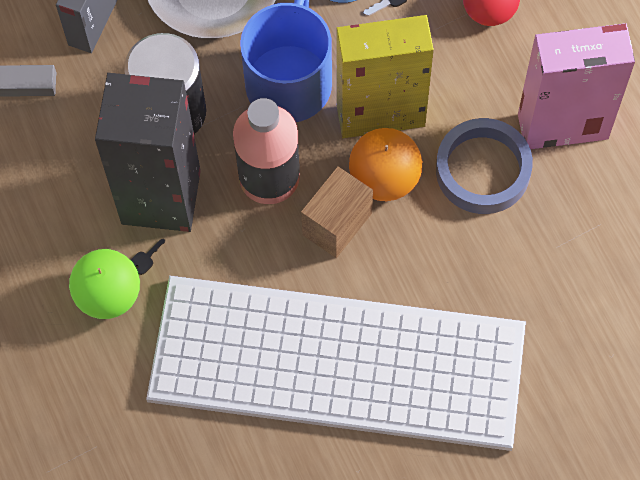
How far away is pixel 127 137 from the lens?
1.543 m

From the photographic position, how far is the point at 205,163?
175.8cm

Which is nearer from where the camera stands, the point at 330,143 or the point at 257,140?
the point at 257,140

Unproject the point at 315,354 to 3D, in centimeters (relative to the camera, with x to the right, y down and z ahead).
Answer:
(-0.4, 11.2, 166.2)

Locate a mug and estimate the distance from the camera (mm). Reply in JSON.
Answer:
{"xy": [288, 56], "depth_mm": 1799}

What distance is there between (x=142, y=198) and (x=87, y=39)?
0.218 meters

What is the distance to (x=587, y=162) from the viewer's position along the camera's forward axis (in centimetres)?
175.3

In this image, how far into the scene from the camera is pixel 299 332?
1.670 metres

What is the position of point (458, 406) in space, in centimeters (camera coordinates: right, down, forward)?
(13.4, 16.1, 164.0)

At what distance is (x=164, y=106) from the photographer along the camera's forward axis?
1.554 meters

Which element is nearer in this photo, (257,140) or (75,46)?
(257,140)

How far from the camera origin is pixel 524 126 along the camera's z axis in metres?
1.742

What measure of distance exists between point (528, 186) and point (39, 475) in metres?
0.572

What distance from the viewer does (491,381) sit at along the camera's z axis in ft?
5.420

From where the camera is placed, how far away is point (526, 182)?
1719mm

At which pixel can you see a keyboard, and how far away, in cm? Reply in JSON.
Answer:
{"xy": [338, 362], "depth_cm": 165.8}

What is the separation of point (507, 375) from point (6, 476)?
49.5 cm

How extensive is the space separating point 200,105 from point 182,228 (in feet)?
0.418

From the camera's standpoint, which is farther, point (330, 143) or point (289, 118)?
point (330, 143)
